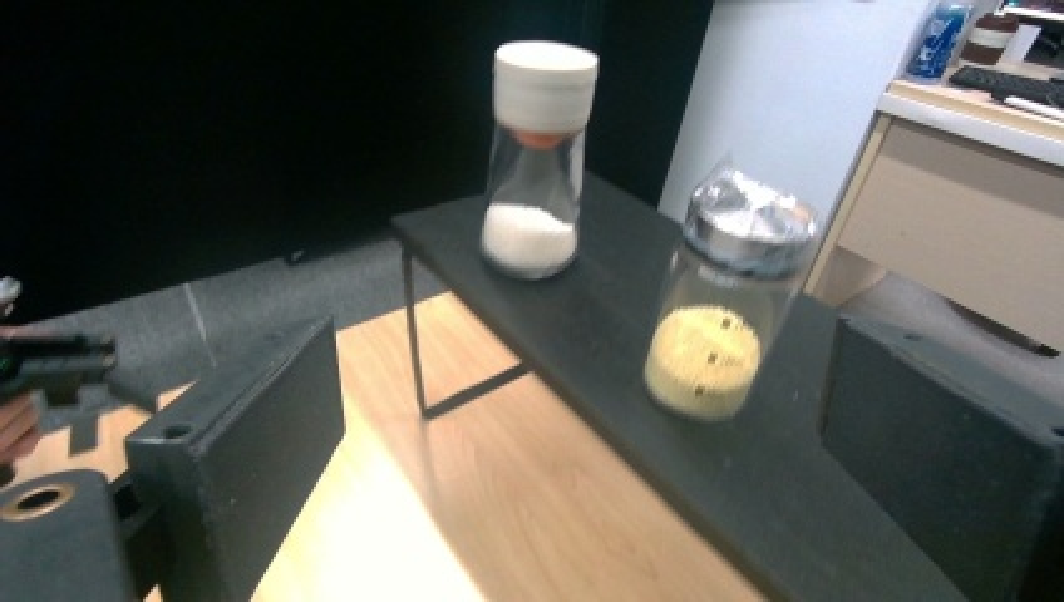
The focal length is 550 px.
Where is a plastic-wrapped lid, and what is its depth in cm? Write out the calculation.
Position in the image: (751, 227)
Endpoints: (692, 202), (804, 253)
Apparent size = √((804 − 692)² + (253 − 202)²) = 123 px
Actual size ≈ 5.1 cm
Depth = focal length × actual size / apparent size = 550 × 5.1 / 123 = 22.8 cm
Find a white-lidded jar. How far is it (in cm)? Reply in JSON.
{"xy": [545, 68], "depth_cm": 30.1}
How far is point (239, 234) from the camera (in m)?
1.62
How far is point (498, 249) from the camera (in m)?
0.36
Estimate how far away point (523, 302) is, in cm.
35.1
